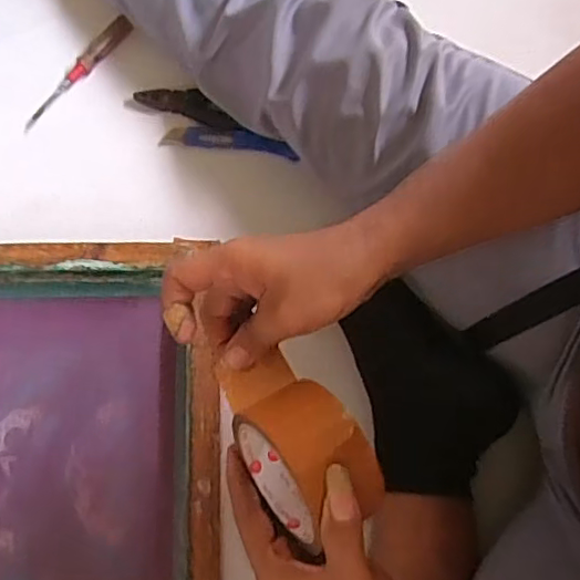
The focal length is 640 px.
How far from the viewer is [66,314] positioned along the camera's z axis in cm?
64.2

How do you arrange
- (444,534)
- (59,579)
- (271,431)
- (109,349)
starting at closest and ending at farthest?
(271,431) < (444,534) < (59,579) < (109,349)

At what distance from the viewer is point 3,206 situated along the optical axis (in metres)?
0.677

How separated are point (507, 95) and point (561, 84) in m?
0.151

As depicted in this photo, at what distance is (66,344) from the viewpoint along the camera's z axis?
63.3 centimetres

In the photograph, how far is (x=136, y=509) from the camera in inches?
24.11

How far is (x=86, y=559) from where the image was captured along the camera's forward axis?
585 millimetres

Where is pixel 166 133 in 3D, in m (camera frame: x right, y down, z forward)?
(-0.137, -0.172, 0.702)

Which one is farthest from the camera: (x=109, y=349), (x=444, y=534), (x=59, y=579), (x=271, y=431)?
(x=109, y=349)

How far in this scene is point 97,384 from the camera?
630 millimetres

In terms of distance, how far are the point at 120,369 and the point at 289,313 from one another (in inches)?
12.16

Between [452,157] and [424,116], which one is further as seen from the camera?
[424,116]

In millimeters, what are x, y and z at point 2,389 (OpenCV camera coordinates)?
(-282, 97, 613)

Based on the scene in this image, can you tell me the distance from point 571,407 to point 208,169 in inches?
16.63

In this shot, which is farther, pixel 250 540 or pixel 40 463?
pixel 40 463

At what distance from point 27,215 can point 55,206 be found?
0.033 m

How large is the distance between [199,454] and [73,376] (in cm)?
15.6

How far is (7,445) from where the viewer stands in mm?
602

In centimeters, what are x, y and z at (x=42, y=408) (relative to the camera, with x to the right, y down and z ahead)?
(-24.3, 11.7, 61.5)

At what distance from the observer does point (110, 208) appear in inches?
26.48

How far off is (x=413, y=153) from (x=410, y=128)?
0.021 metres

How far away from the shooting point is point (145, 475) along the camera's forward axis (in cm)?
62.2

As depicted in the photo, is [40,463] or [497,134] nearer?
[497,134]
